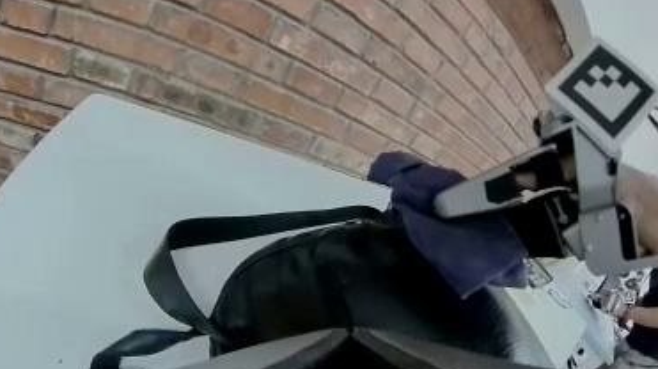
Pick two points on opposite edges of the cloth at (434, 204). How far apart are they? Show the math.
Real size ≈ 16.0 cm
Opposite edges: (388, 152), (507, 286)
Apparent size = √((507 − 388)² + (286 − 152)²) = 179 px
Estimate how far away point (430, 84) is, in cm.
59.0
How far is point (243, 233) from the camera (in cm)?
31.2
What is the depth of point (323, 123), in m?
0.560
